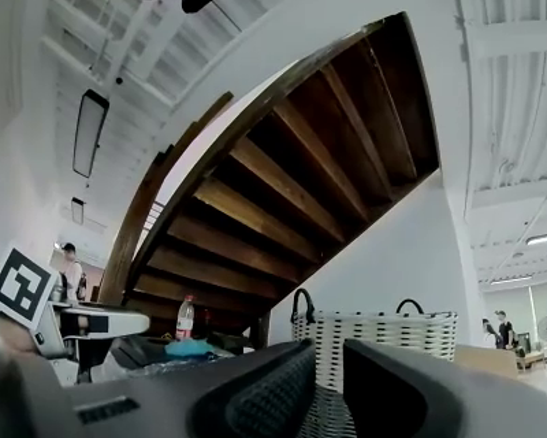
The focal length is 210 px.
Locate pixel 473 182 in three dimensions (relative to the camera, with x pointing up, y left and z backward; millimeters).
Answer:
(365, -1629, -1207)

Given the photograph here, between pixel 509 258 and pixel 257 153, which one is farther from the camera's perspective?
pixel 509 258

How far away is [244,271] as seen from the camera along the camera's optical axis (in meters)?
1.752

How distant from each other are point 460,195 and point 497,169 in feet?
1.639

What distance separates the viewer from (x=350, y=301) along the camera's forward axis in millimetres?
1532

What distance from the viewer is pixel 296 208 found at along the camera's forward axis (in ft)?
4.374

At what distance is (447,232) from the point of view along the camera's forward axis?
122.8cm

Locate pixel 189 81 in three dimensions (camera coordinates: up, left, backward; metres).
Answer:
(1.002, 0.657, -1.419)

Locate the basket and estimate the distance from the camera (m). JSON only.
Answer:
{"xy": [375, 334], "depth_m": 0.256}

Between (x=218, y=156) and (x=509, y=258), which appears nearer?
(x=218, y=156)

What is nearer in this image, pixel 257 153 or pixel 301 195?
pixel 257 153

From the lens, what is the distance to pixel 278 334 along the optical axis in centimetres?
193.4

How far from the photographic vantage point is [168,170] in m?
1.372

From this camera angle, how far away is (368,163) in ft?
4.139

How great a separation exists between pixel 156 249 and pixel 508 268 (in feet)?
16.886

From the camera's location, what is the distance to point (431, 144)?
4.167 ft

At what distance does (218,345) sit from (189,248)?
0.750 metres

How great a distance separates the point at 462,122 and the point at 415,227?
87.2cm
